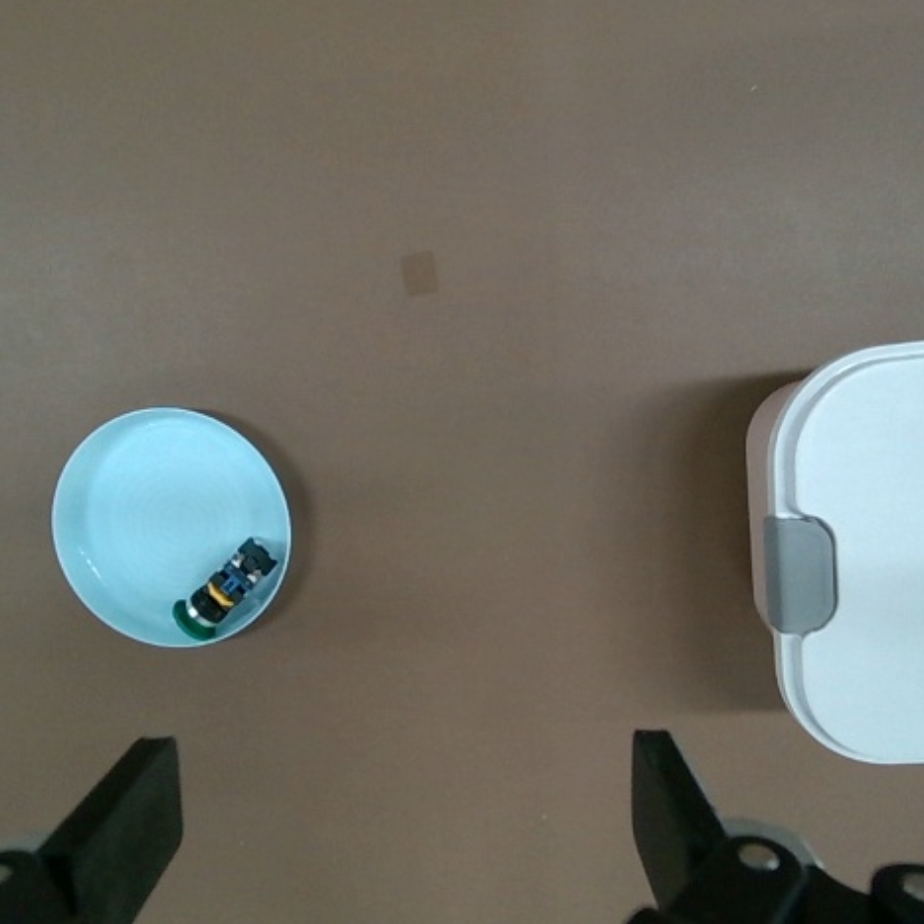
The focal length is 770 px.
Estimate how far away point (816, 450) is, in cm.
41.0
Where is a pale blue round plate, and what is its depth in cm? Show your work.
Pixel: (165, 489)
Edges: (171, 408), (171, 646)
Apparent size = 646 - 408 = 238 px
Physical size ~ 18.2 cm
Distance = focal length * physical size / apparent size = 770 * 18.2 / 238 = 58.9 cm
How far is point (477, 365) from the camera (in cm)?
56.6
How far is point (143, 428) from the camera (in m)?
0.584
